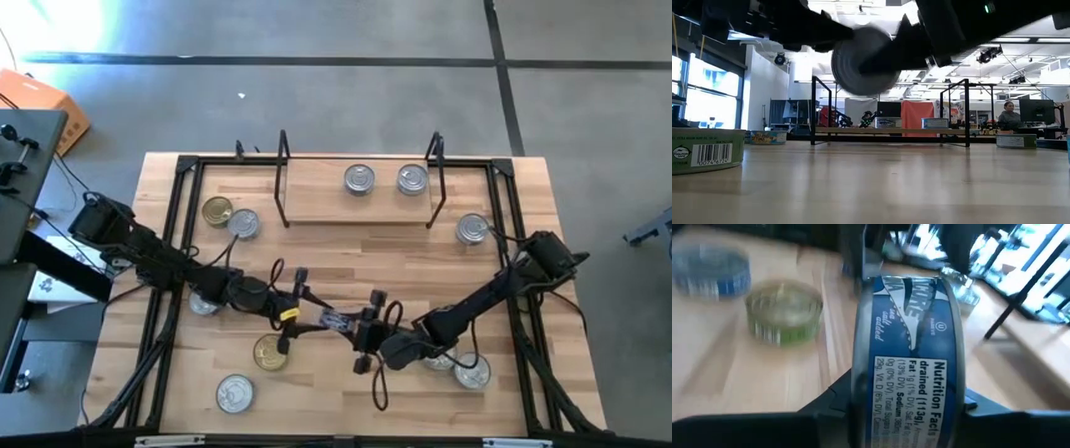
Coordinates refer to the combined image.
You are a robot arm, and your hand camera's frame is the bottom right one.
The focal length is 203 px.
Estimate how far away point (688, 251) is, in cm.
25.5
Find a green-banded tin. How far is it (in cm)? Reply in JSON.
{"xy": [784, 311], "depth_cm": 22.9}
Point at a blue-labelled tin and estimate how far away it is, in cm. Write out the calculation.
Pixel: (905, 354)
Opposite edges: (853, 361), (964, 361)
Size in pixels = 964 − 853 = 111 px
Actual size ≈ 3.6 cm
Depth = focal length × actual size / size in pixels = 203 × 3.6 / 111 = 6.6 cm
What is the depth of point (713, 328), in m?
0.220
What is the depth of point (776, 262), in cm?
36.4
